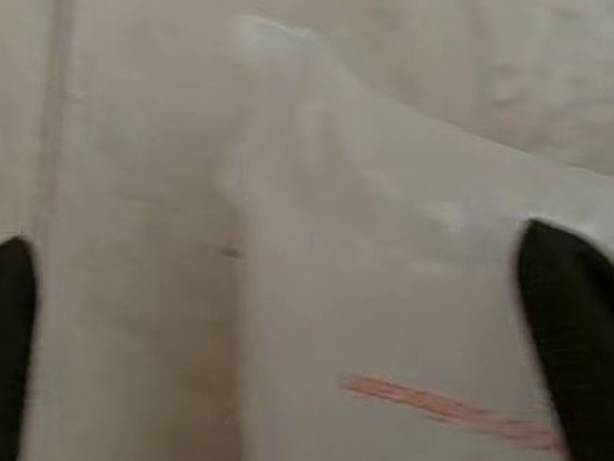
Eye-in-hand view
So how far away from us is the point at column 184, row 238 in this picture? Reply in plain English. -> Maybe 373 millimeters.
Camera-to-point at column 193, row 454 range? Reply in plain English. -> Its depth is about 384 millimeters.
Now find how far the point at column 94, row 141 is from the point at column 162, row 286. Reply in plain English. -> I'd say 66 millimeters.
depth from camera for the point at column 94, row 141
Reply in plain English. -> The point at column 94, row 141 sits about 362 millimeters away.
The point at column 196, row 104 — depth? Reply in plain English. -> Estimated at 366 millimeters.
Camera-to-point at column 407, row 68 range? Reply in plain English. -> That's 374 millimeters.
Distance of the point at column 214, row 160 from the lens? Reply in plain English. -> 371 millimeters from the camera.
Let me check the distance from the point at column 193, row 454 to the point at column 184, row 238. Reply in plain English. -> Close to 95 millimeters.
